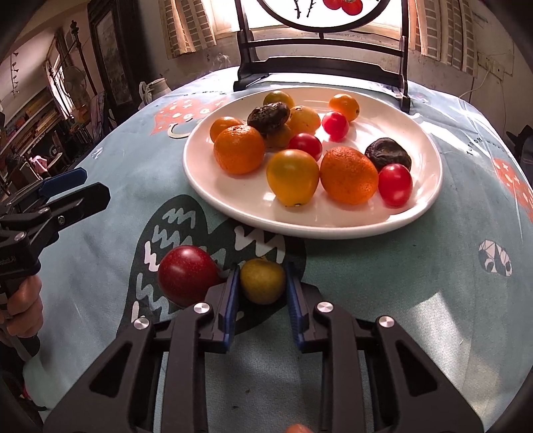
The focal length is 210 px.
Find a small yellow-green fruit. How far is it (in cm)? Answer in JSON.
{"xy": [263, 281], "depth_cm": 10.5}
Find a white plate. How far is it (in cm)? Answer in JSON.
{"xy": [333, 230], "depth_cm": 10.0}
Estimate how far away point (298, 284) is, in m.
0.096
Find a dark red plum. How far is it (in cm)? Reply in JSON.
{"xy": [187, 275], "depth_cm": 10.0}
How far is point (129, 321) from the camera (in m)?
0.115
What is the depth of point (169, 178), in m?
0.205
